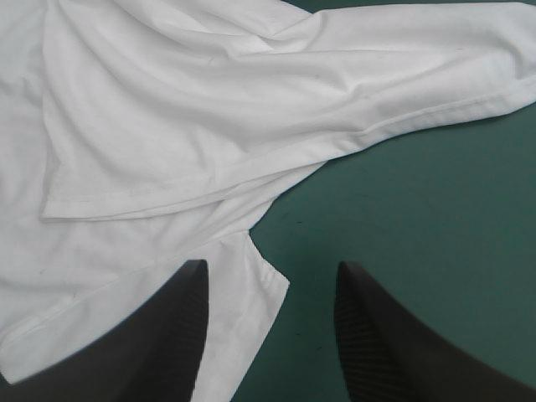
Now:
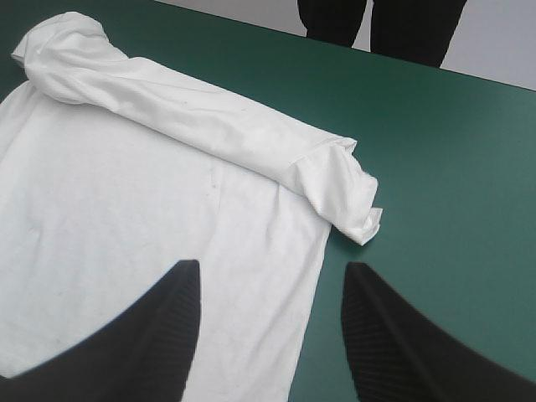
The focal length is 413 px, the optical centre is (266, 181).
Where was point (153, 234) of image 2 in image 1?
[196, 71]
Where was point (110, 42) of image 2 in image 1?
out of view
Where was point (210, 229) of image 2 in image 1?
[268, 64]
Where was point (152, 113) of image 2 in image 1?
out of view
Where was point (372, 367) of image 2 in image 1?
on the gripper
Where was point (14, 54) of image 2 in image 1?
out of view
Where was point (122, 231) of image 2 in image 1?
[158, 66]
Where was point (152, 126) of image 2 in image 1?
out of view
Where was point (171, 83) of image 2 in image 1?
out of view
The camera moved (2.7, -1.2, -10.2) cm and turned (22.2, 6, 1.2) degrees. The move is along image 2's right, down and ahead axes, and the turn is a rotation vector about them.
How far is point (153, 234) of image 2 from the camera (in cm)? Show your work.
Match in image 1: (196, 71)
Lens distortion: small
Without the rotation = (196, 71) rotated by (-22.2, -6, -1.2) degrees = (152, 235)
Shift in x = 152 - 153 = -1 px, too small to triangulate
Depth ≈ 47.7 cm
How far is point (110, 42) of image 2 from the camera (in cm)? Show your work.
Match in image 1: out of view, so can't triangulate
Depth ≈ 65.6 cm
